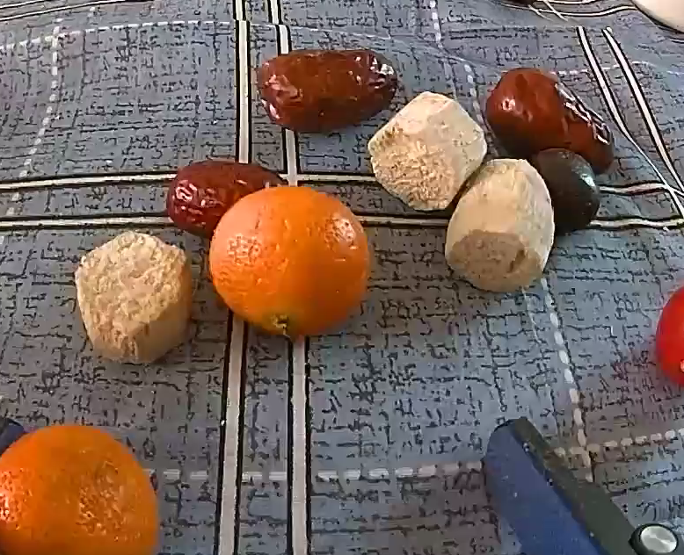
1. What's the distance to the point at (42,263) from the camera position, in cm?
13.1
2. Work out how far the point at (408,156) is from the camera's viewpoint. Give it in cm.
14.3
3. In this picture, how far from the camera is the point at (108,536), in cm?
7.4
4. What's the spatial distance between the point at (483,113) and the point at (408,156), in cm?
5.9
5. I'd like the distance from the camera to the point at (171,327). Give it in cm.
11.5
6. How far back from the lens is the point at (449,20), in cm?
21.7
7. How much is the distance from the point at (108,536) to the point at (449,20), in cm?
22.7
8. How far away does the point at (683,493) sit from the point where this was shot, in cm?
11.4
